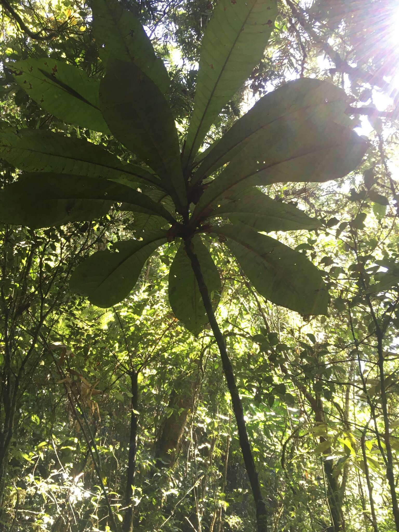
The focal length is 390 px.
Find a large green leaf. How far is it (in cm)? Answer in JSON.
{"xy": [287, 157], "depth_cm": 95.4}
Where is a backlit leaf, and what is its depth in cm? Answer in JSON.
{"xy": [143, 122], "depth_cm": 89.9}
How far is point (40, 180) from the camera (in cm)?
99.0
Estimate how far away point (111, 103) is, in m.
0.88
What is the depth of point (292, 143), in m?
0.93
